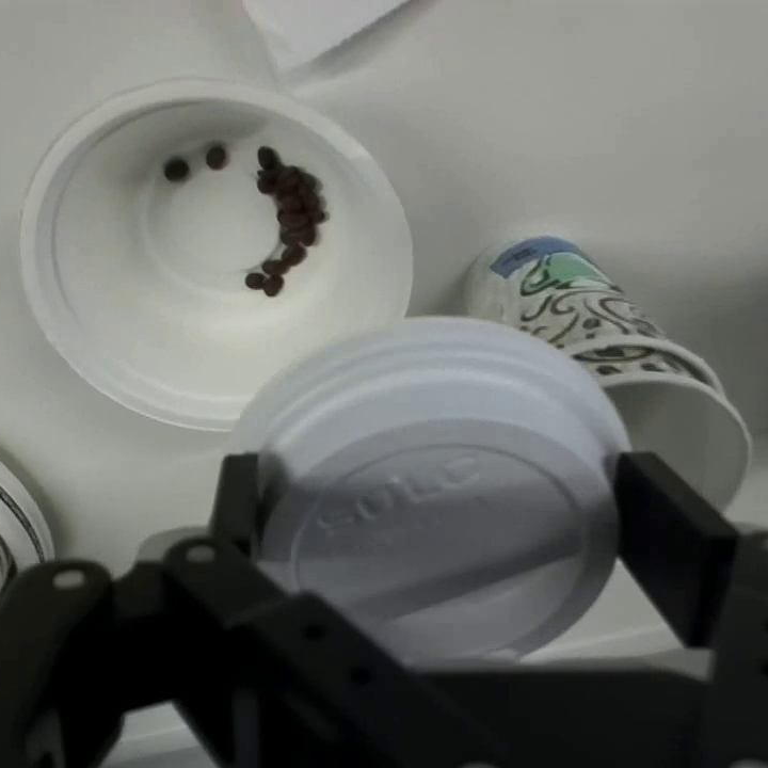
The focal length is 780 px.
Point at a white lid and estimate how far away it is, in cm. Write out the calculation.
Location: (441, 459)
Edges: (278, 377), (605, 584)
Size in pixels = sqrt((605 - 278)^2 + (584 - 377)^2) = 387 px
Real size: about 8.1 cm
Depth = focal length * real size / size in pixels = 780 * 8.1 / 387 = 16.3 cm
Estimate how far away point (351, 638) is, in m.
0.093
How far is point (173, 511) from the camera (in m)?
0.467
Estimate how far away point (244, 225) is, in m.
0.349
